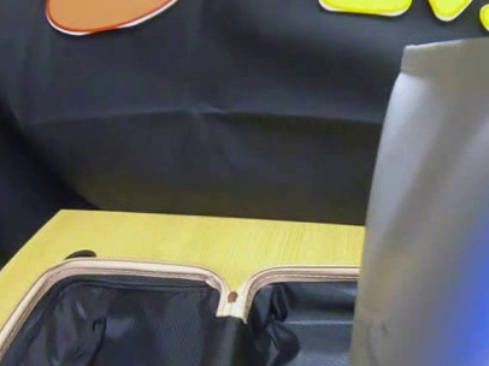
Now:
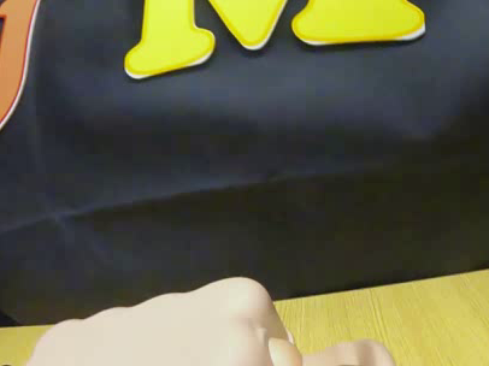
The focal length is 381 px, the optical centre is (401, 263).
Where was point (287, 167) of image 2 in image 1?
hidden
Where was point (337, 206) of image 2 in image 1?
hidden
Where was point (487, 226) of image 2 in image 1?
out of view
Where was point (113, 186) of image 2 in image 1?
[273, 97]
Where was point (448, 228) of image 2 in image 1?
out of view
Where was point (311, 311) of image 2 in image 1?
hidden
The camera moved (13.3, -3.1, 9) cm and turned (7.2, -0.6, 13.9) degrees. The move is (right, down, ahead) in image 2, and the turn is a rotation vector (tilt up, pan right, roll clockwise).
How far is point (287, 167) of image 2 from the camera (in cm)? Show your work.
Match in image 1: hidden, so can't triangulate
Depth: about 37.7 cm
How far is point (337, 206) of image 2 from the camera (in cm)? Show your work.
Match in image 1: hidden, so can't triangulate
Depth: about 41.4 cm
